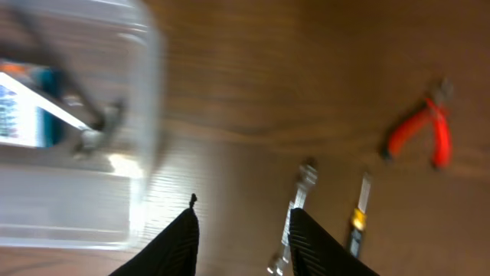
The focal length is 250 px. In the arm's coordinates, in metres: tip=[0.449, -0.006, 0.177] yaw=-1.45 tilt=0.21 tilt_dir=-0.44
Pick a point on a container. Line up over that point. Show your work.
Container: at (72, 207)
Going straight down, the gripper lands at: (225, 126)
Gap right in the image: about -0.181 m
Gap up in the image: about -0.095 m
Image right, in the arm's axes = (cos(yaw), sin(yaw)) = (cos(-1.45), sin(-1.45)) = (0.121, -0.993)
Image up, in the arm's axes = (-sin(yaw), cos(yaw)) = (0.993, 0.121)
Move = gap right * image right + gap up * image up = -0.181 * (0.121, -0.993) + (-0.095) * (0.993, 0.121) = (-0.116, 0.168) m
Target = tip + move = (0.449, -0.006) + (-0.116, 0.168) = (0.333, 0.162) m
Length of the move = sqrt((-0.116)^2 + 0.168^2) = 0.204 m
Lined up to begin with (within 0.02 m)? 0.204 >= 0.02, so no
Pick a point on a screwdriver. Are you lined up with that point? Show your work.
Screwdriver: at (357, 222)
Going straight down, the gripper lands at: (225, 126)
Gap right in the image: about 0.164 m
Gap up in the image: about -0.126 m
Image right, in the arm's axes = (cos(yaw), sin(yaw)) = (cos(-1.45), sin(-1.45)) = (0.121, -0.993)
Image up, in the arm's axes = (-sin(yaw), cos(yaw)) = (0.993, 0.121)
Move = gap right * image right + gap up * image up = 0.164 * (0.121, -0.993) + (-0.126) * (0.993, 0.121) = (-0.105, -0.178) m
Target = tip + move = (0.449, -0.006) + (-0.105, -0.178) = (0.344, -0.184) m
Length of the move = sqrt((-0.105)^2 + (-0.178)^2) = 0.207 m
Lined up (within 0.02 m)? 0.207 >= 0.02, so no
